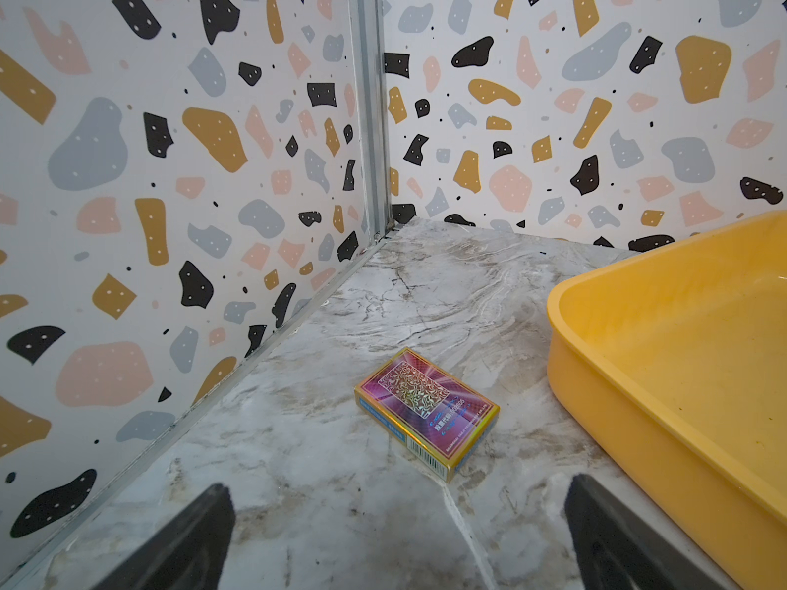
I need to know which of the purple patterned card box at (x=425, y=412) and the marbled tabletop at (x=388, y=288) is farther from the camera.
The marbled tabletop
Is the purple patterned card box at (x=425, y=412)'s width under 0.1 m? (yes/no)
Yes
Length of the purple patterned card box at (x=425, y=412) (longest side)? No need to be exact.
0.09 m
